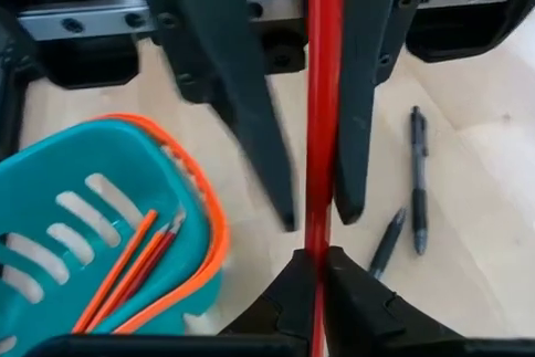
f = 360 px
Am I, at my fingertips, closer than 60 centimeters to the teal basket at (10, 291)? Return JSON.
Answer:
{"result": true}
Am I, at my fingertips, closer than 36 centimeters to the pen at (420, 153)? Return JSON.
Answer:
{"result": true}
